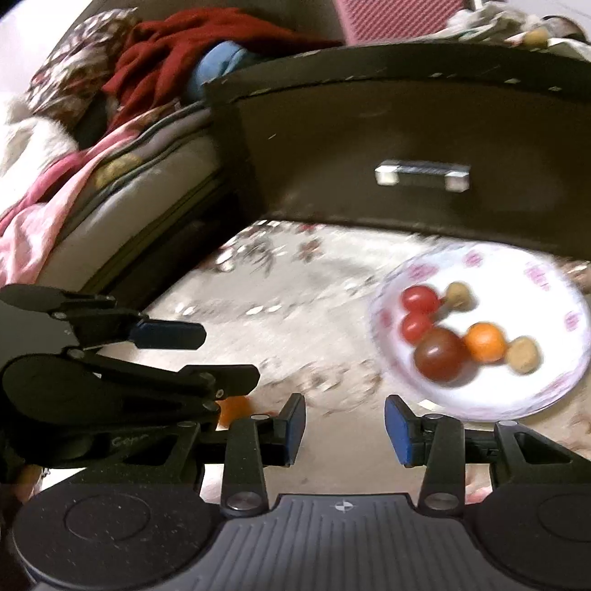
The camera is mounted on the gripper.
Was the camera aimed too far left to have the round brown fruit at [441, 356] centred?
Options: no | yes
yes
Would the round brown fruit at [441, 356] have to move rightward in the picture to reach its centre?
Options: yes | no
no
